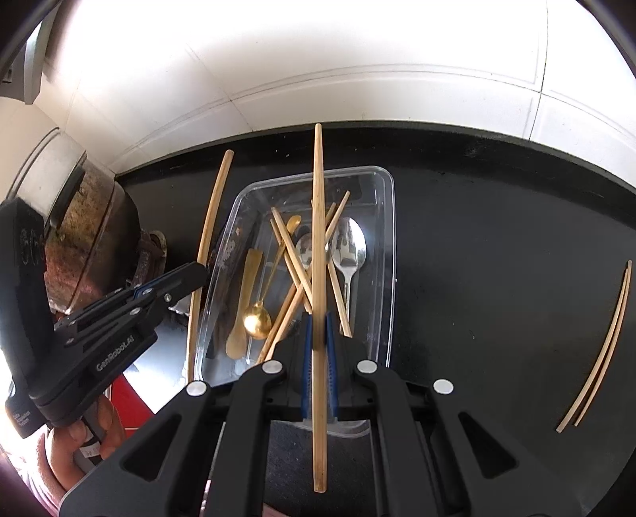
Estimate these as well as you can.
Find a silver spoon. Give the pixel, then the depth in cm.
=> column 349, row 247, 27 centimetres
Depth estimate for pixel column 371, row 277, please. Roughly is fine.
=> about 26 centimetres
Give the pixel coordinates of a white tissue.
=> not in the image
